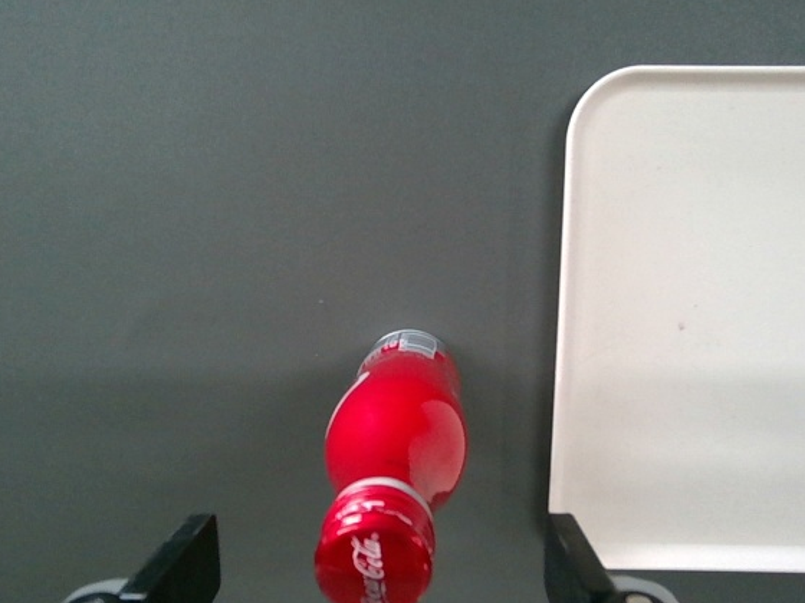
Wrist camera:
Q1. For the longest reach from an image edge to the tray near x=707, y=305, should the arm enter from the right or left edge?
A1. left

Q2. Within the frame, could more equal-width items be lined up side by side to the right of the tray near x=707, y=305 than to its left?
A2. no

